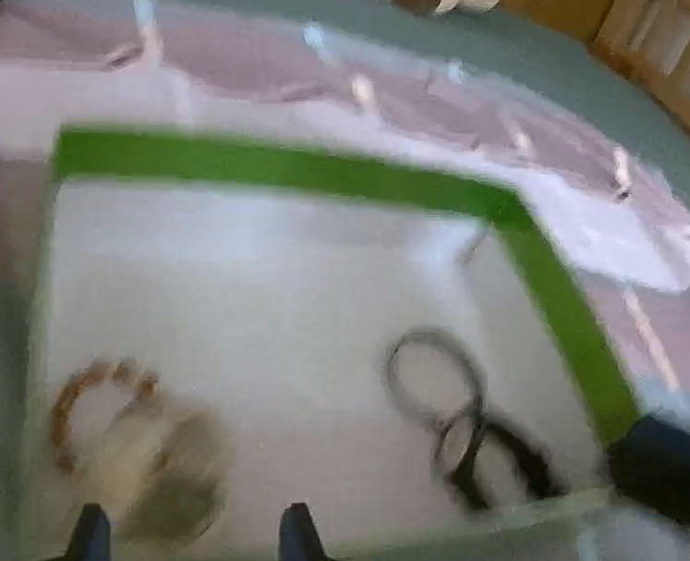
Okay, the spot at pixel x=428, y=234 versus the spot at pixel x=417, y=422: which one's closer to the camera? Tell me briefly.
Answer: The spot at pixel x=417, y=422.
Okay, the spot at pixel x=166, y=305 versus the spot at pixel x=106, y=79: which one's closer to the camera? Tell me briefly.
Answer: The spot at pixel x=166, y=305.
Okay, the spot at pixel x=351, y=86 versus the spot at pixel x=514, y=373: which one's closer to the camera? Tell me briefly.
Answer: The spot at pixel x=514, y=373.
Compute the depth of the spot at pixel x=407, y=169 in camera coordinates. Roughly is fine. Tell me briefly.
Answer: Its depth is about 319 mm.
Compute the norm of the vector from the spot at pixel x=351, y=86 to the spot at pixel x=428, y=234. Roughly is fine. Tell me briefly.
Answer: I get 252 mm.
